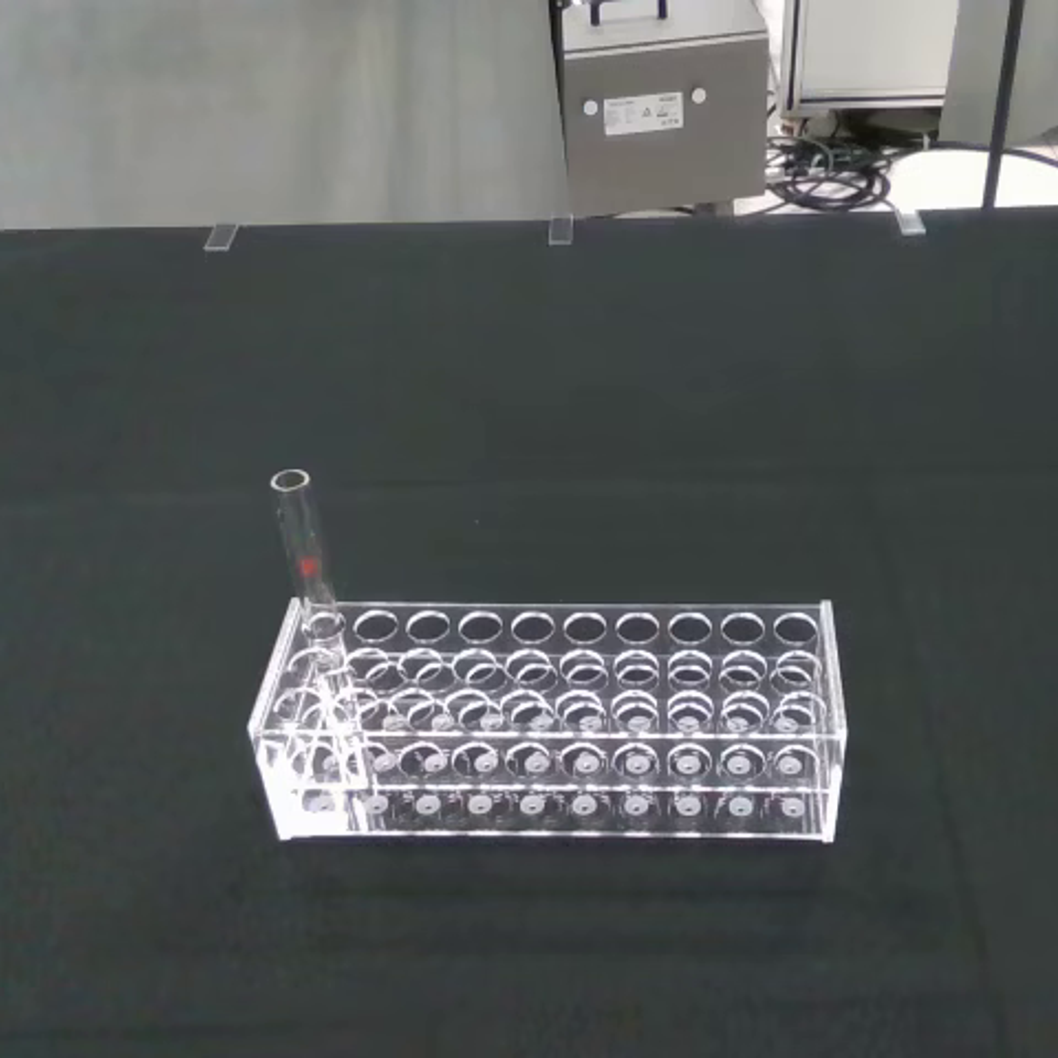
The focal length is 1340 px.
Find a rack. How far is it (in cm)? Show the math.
Location: (552, 728)
Edges: (252, 717), (845, 717)
Apparent span = 845 − 252 = 593 px
True span ≈ 25.4 cm
Distance = focal length × true span ÷ apparent span = 1340 × 25.4 ÷ 593 = 57.4 cm
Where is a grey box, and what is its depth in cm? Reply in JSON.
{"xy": [660, 98], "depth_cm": 219.8}
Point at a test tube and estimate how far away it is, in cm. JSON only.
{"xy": [303, 547], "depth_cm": 59.2}
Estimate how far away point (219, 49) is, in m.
1.900
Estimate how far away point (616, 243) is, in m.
1.040
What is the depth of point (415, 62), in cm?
202.9
